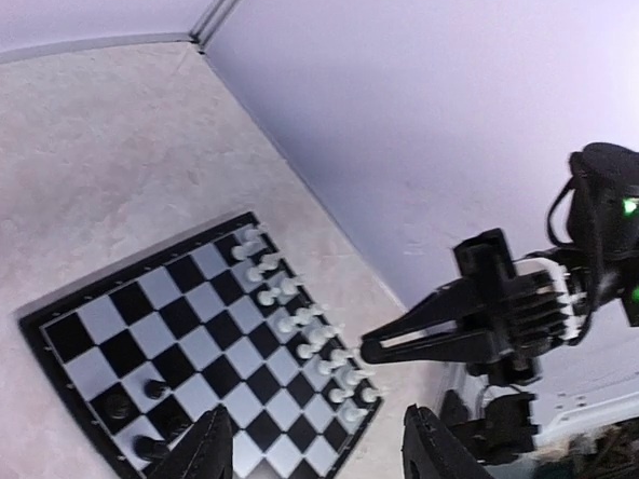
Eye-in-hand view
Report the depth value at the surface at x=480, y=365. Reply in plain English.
Seen from the camera, the surface at x=480, y=365 lies at a depth of 23.9 centimetres.
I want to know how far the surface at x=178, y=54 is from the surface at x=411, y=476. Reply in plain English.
Straight-line distance, the surface at x=178, y=54 to the surface at x=411, y=476: 60.3 centimetres.
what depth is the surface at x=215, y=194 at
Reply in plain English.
The depth of the surface at x=215, y=194 is 43.5 centimetres.
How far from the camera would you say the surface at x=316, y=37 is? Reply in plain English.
The picture puts the surface at x=316, y=37 at a depth of 54.2 centimetres.
